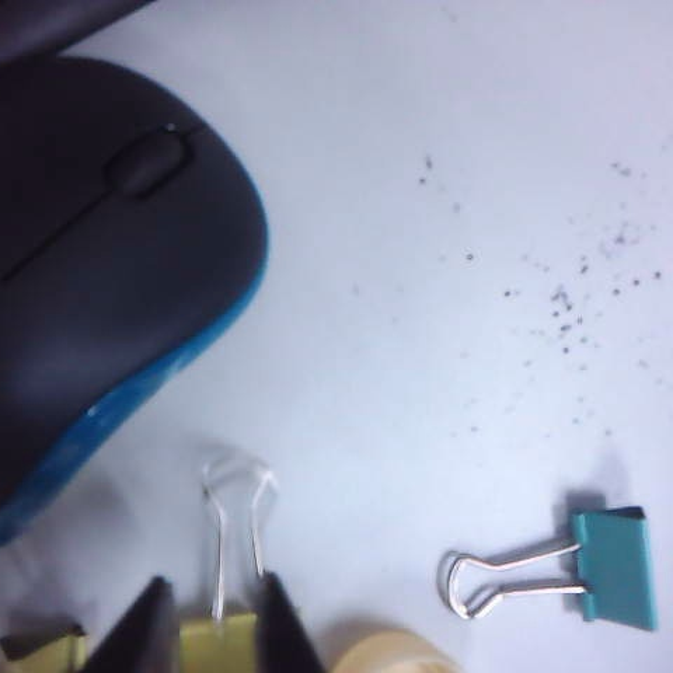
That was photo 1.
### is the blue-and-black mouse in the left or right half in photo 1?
left

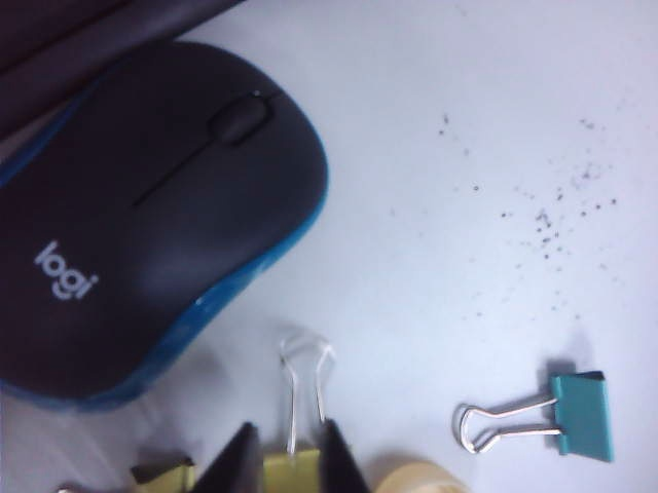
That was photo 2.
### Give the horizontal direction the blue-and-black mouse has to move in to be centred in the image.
right

